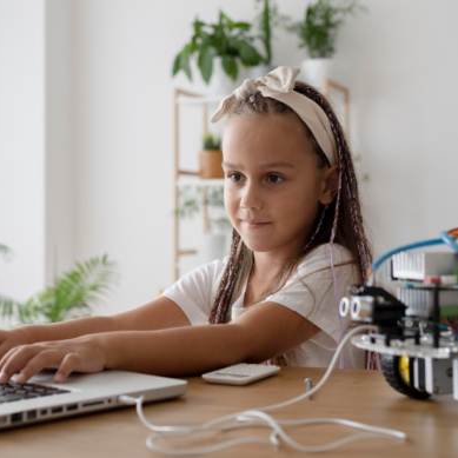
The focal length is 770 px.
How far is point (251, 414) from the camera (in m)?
0.595
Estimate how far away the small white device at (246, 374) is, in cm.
84.7
